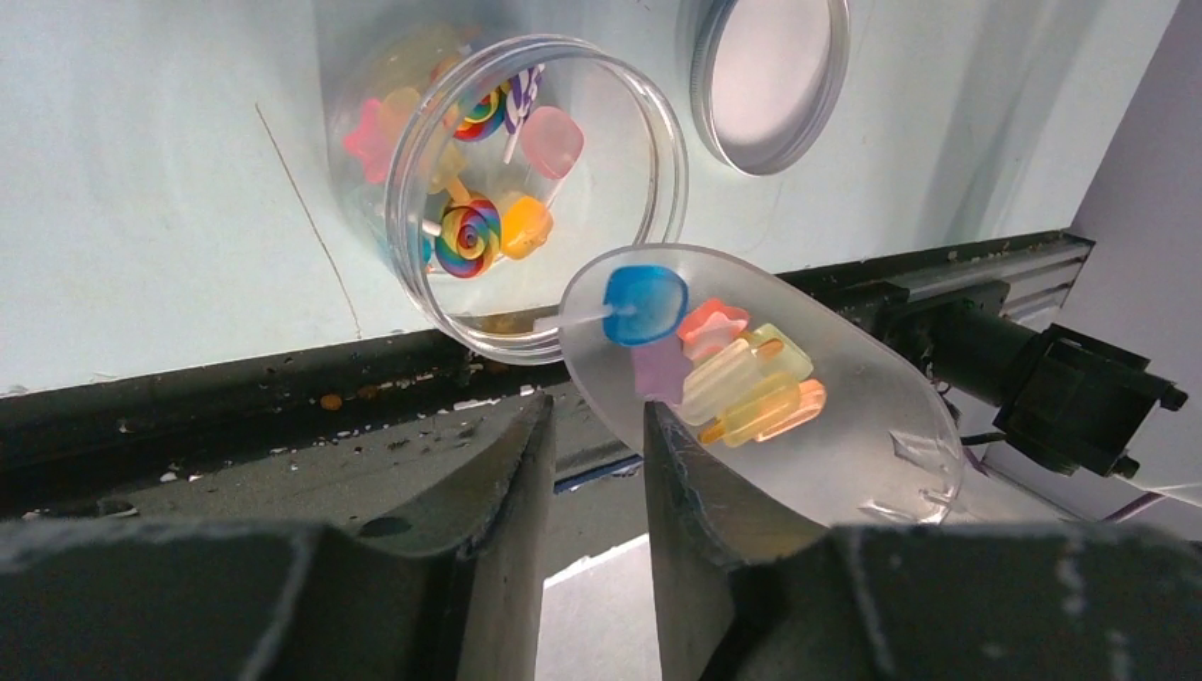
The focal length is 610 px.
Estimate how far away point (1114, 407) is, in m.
0.370
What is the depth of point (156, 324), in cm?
16.4
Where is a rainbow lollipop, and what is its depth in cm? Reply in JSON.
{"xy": [469, 240], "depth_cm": 19.3}
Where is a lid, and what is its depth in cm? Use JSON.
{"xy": [774, 43], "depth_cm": 25.3}
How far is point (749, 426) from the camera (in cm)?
17.4
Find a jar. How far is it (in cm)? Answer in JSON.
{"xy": [461, 190], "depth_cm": 19.0}
